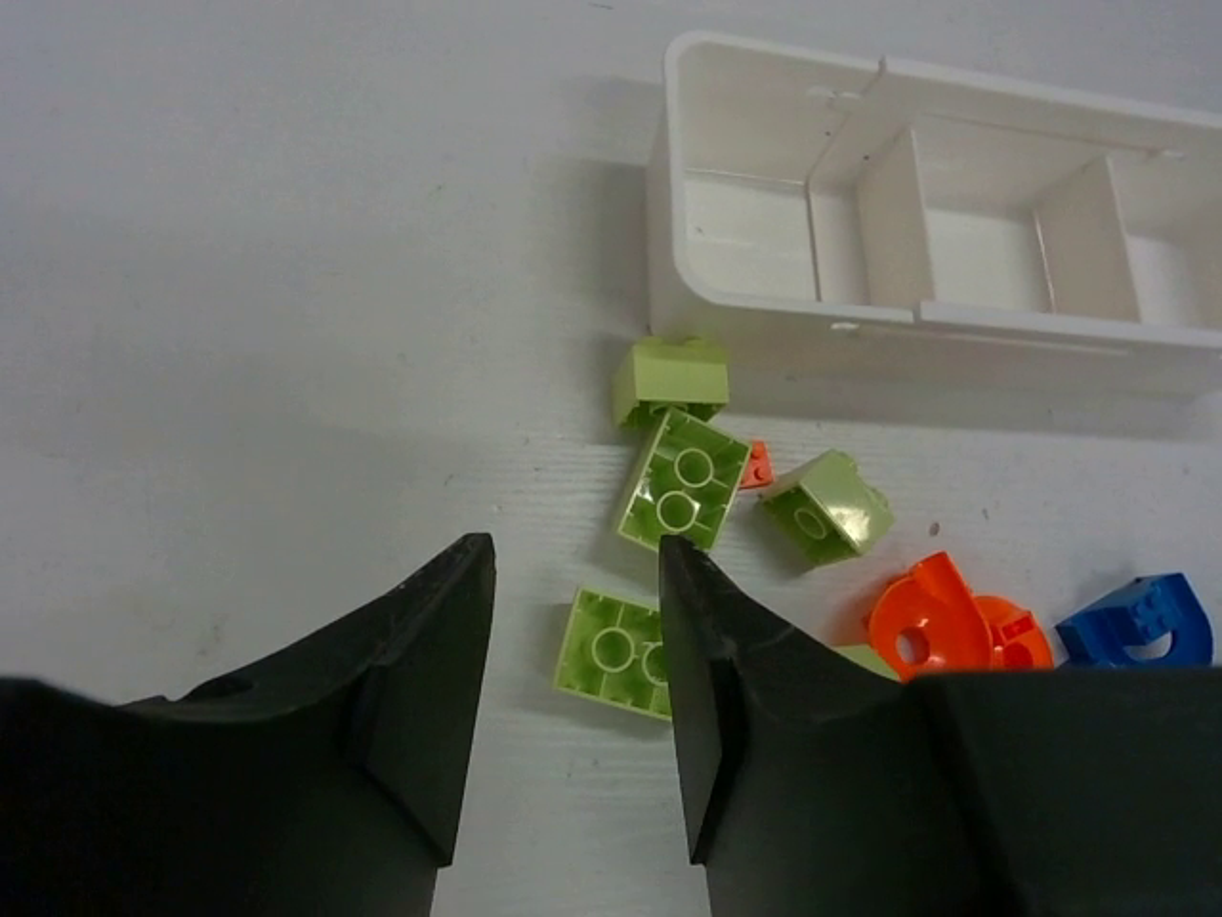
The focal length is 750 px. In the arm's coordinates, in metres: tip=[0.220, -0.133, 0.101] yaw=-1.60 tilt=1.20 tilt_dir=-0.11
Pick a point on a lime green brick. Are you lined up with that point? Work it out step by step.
Lime green brick: at (613, 663)
Where the gripper would land if lowered straight down: (533, 609)
Error right in the image ~ 0.023 m
Error up in the image ~ -0.017 m
Image right, in the arm's axes = (cos(yaw), sin(yaw)) = (cos(-1.60), sin(-1.60)) = (-0.029, -1.000)
Image up, in the arm's axes = (-sin(yaw), cos(yaw)) = (1.000, -0.029)
Move = error right * image right + error up * image up = 0.023 * (-0.029, -1.000) + (-0.017) * (1.000, -0.029) = (-0.018, -0.023) m
Goal = tip + move = (0.220, -0.133) + (-0.018, -0.023) = (0.202, -0.156) m
Distance to move = sqrt((-0.018)**2 + (-0.023)**2) = 0.029 m
Lined up (within 0.02 m)? 0.029 >= 0.02, so no
